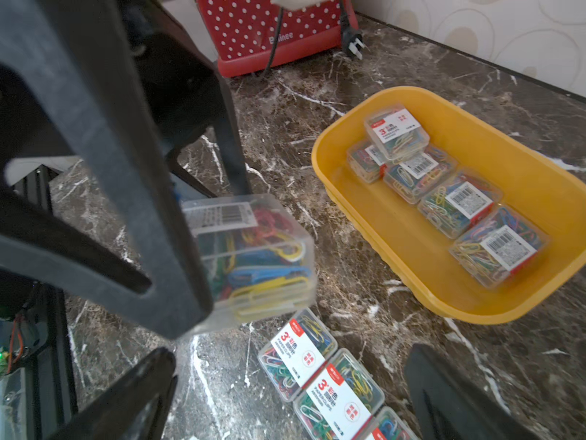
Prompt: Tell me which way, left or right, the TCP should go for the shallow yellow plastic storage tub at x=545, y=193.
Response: right

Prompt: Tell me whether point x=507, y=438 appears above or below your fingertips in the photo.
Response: Below

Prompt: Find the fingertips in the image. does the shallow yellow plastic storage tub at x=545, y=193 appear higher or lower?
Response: Higher

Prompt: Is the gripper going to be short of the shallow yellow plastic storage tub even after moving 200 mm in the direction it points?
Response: Nope

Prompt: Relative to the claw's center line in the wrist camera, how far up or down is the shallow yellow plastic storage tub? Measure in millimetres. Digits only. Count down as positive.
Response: -5

